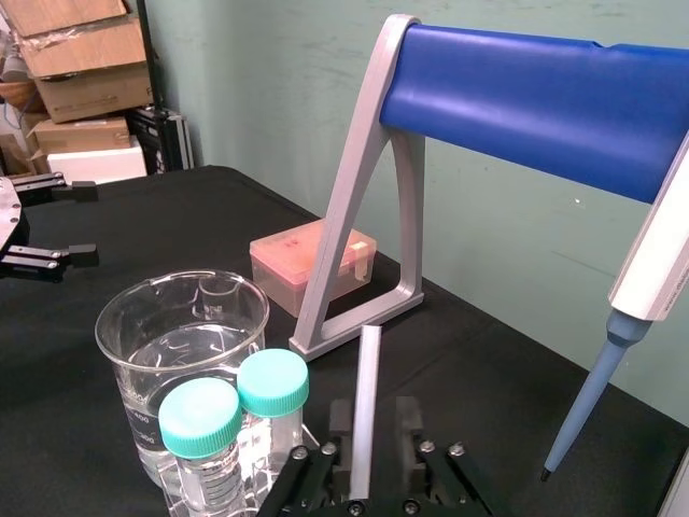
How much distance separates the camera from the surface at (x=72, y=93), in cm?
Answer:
152.8 cm
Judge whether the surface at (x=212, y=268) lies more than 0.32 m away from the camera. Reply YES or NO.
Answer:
YES
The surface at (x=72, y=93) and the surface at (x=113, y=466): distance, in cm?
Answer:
168.7 cm
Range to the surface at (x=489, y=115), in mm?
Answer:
252 mm
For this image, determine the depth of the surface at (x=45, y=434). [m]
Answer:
0.303 m
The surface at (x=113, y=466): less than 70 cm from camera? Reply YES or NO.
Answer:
YES
